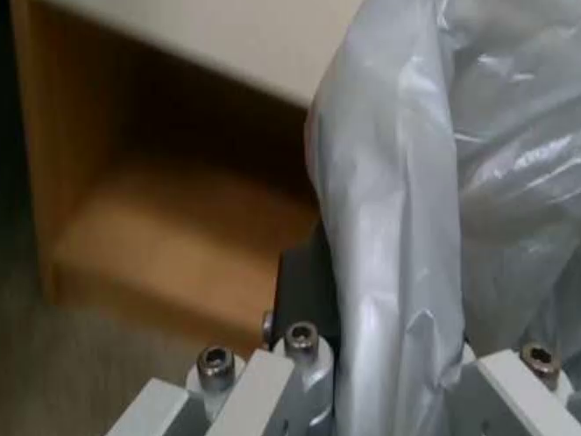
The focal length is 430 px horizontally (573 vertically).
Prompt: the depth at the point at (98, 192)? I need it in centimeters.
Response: Roughly 52.5 centimeters from the viewpoint.

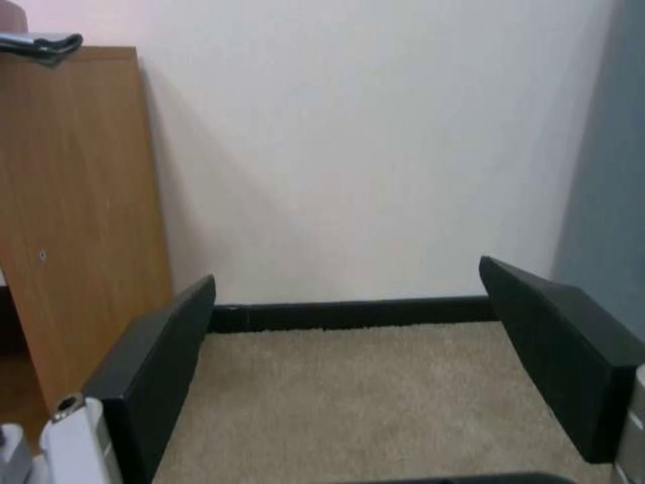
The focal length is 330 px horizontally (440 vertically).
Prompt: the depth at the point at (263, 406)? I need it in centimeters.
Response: Roughly 61.7 centimeters from the viewpoint.

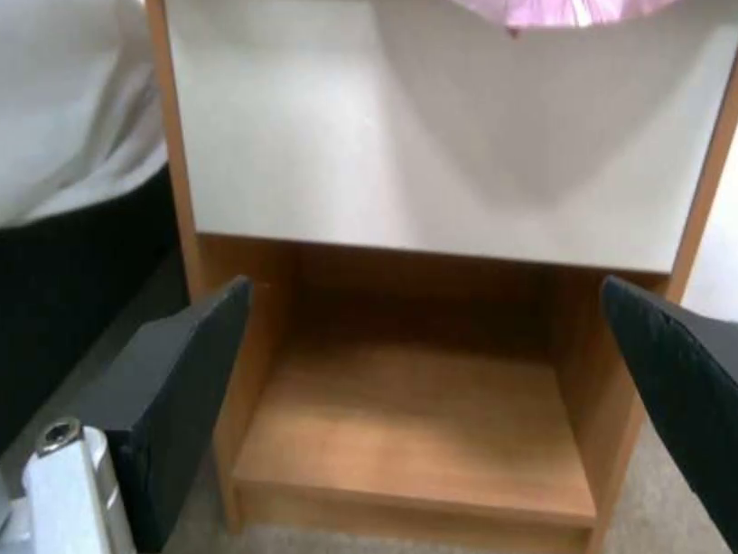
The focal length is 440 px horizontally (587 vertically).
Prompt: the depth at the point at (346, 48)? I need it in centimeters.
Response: Roughly 27.9 centimeters from the viewpoint.

